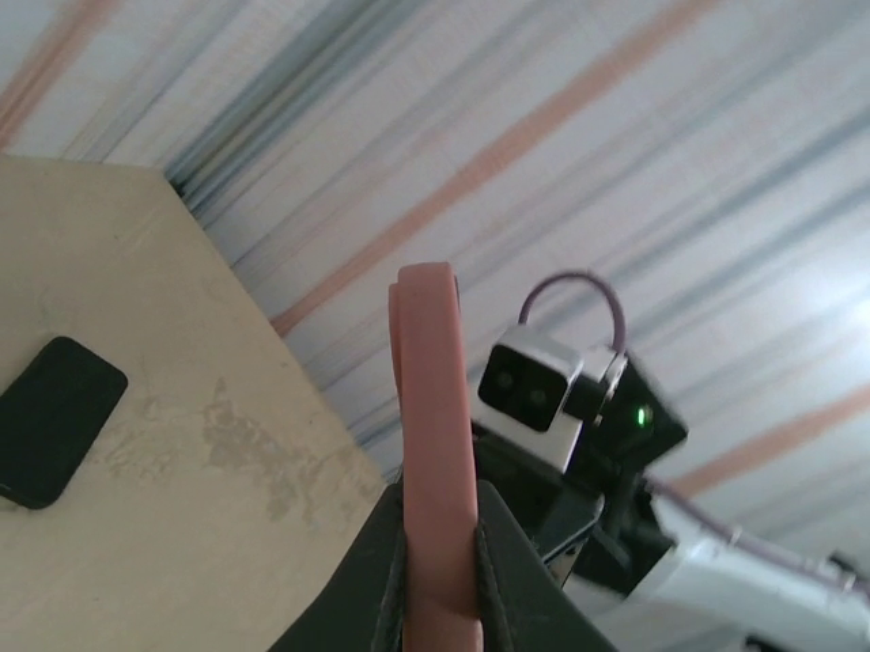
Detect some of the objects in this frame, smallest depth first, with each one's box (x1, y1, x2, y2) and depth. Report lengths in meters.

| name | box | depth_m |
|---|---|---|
| black rectangular object | [478, 345, 568, 433] | 0.261 |
| black rectangular object | [0, 337, 128, 509] | 0.422 |

